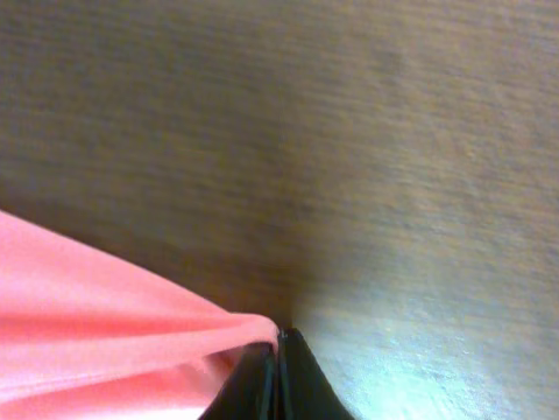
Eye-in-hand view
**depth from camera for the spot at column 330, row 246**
9.7 cm

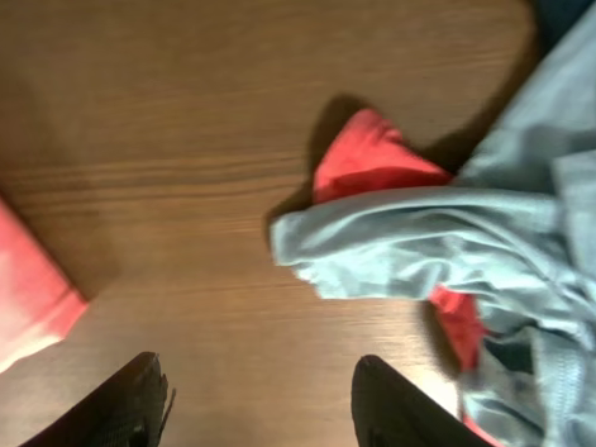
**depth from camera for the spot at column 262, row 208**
29.4 cm

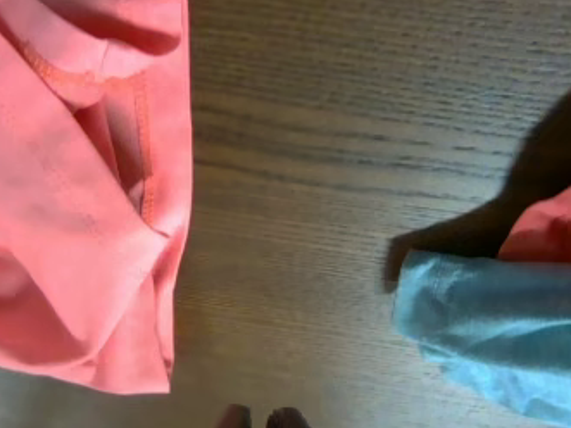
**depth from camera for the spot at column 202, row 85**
18.5 cm

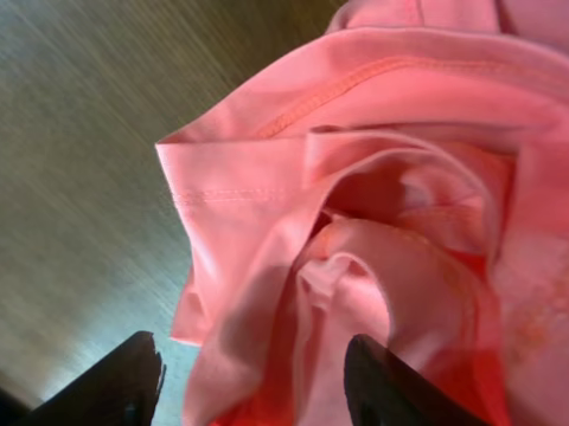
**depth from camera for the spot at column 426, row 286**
9.8 cm

